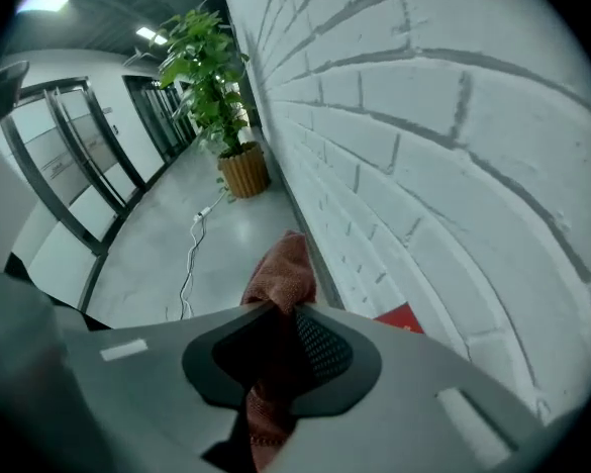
Prompt: Can you see whether the red box located at 403,318 or the spot at 423,295 is farther from the camera?
a. the spot at 423,295 b. the red box located at 403,318
Response: a

Prompt: How far away from the viewer does the spot at 424,222 sit?
a. 5 in b. 2 in c. 11 in d. 23 in
Response: a

Prompt: Depth to the spot at 408,168, please.
a. 3 in b. 5 in c. 9 in
Response: b

Prompt: Quick check: how far is the red box located at 403,318 from the spot at 423,295?
a. 8 in b. 2 in c. 4 in d. 6 in
Response: c

Prompt: Find the real distance, not the image one, between the spot at 408,168 and the spot at 188,211.
a. 66 in b. 125 in
Response: a

Prompt: Checking: how far is the spot at 374,155 from my camera right now?
a. 29 in b. 7 in c. 14 in d. 3 in
Response: b

Prompt: Identify the one closer to the camera: the spot at 379,195 or the spot at 319,308.
a. the spot at 319,308 b. the spot at 379,195
Response: a

